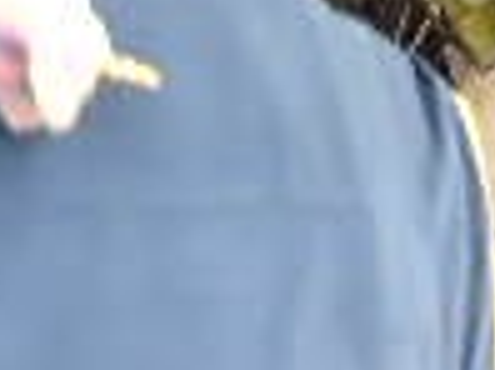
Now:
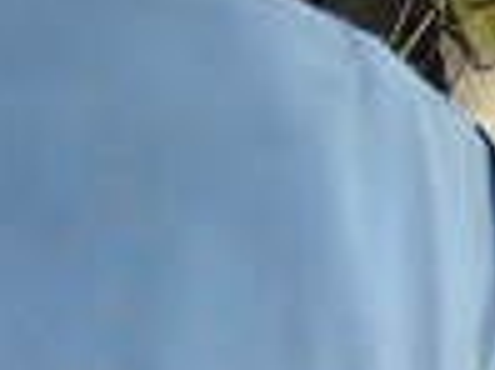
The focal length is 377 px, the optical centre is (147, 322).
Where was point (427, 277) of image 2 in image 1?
[331, 104]
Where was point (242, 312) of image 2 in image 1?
[192, 73]
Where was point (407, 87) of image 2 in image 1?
[306, 12]
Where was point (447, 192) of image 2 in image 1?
[348, 69]
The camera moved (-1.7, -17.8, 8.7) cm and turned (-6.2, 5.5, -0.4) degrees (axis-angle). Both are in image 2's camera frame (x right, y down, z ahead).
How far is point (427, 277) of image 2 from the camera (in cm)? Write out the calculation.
In image 1: (331, 104)
Lens distortion: too large to triangulate
Estimated depth ~ 16.3 cm
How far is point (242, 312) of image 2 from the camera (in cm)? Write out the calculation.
In image 1: (192, 73)
Lens distortion: too large to triangulate
Estimated depth ~ 10.9 cm
